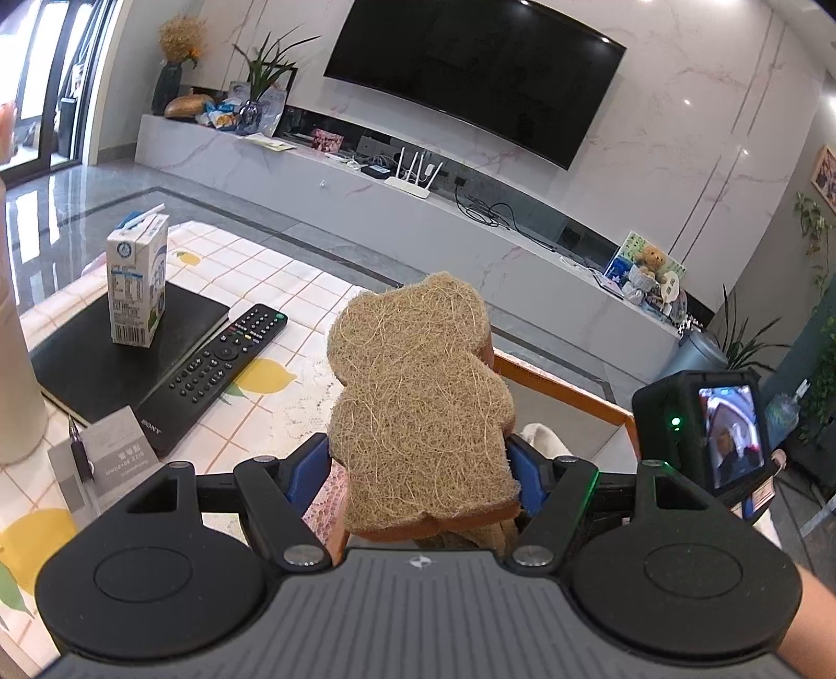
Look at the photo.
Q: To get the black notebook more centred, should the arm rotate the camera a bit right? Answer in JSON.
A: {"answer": "no"}
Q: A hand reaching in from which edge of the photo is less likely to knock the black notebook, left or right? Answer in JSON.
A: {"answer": "right"}
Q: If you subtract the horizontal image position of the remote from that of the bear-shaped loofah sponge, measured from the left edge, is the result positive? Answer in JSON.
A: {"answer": "yes"}
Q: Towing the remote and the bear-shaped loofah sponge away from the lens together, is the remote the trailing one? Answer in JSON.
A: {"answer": "no"}
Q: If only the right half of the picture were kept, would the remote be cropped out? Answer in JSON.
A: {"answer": "yes"}
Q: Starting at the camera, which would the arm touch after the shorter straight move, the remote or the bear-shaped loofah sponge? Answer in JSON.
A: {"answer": "the bear-shaped loofah sponge"}
